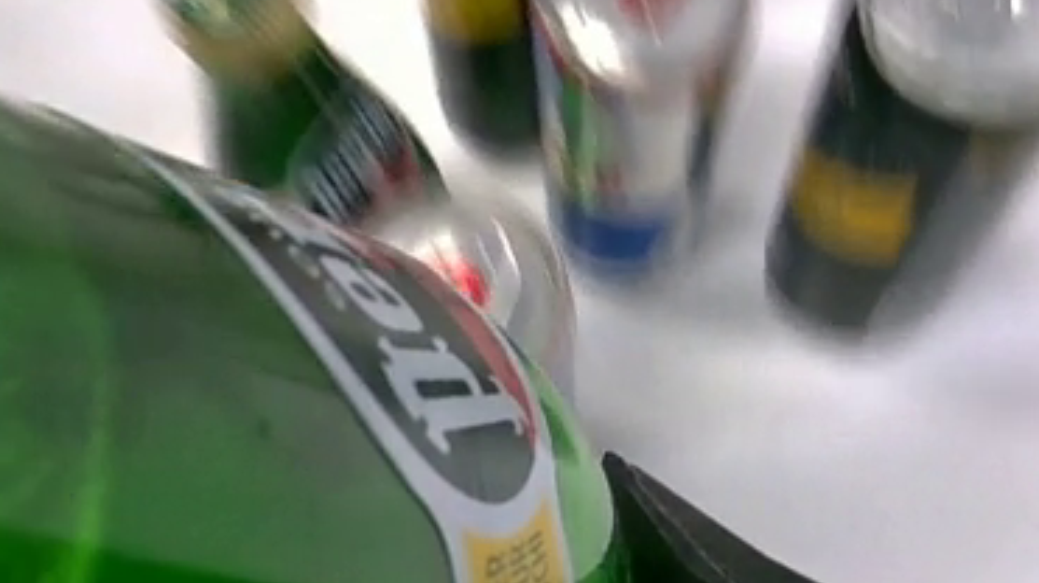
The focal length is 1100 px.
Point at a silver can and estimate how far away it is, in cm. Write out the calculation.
Pixel: (639, 1)
Edge pixels: (543, 93), (732, 78)
Apparent span = sqrt((732 - 543)**2 + (93 - 78)**2) = 190 px
True span ~ 4.7 cm
Distance from the camera = focal length * true span / apparent span = 1100 * 4.7 / 190 = 27.2 cm
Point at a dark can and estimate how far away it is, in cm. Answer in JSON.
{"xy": [984, 29], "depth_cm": 22.7}
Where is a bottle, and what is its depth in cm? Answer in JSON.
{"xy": [303, 127], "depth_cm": 25.8}
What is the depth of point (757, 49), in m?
0.393
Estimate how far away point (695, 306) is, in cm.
36.8
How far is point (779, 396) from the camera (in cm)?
35.4
